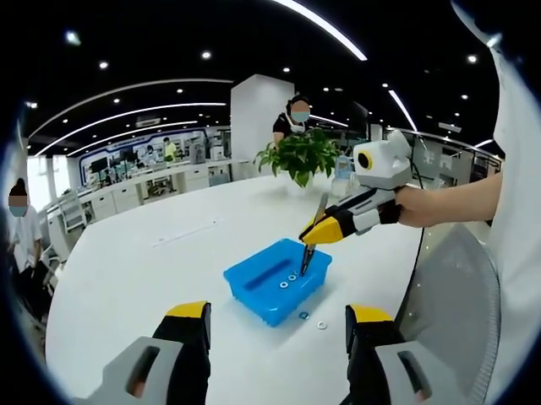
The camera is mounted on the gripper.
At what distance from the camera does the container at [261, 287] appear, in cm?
Along the camera's viewing axis, the container at [261, 287] is 31.9 centimetres out.
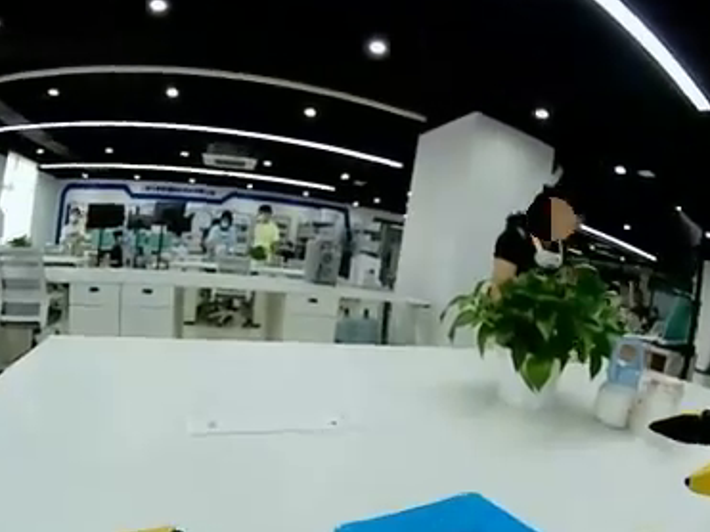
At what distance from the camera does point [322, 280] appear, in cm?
Along the camera's viewing axis, point [322, 280] is 350.2 centimetres out.
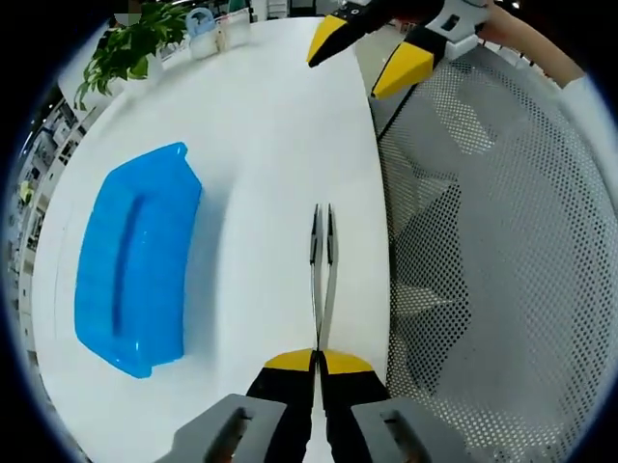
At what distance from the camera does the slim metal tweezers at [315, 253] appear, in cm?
Along the camera's viewing axis, the slim metal tweezers at [315, 253] is 14.6 centimetres out.
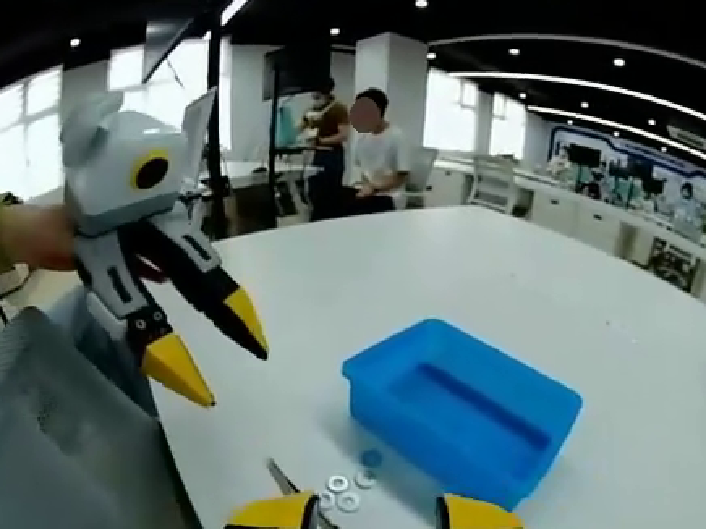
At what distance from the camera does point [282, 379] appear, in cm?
Along the camera's viewing axis, point [282, 379] is 31.1 centimetres out.
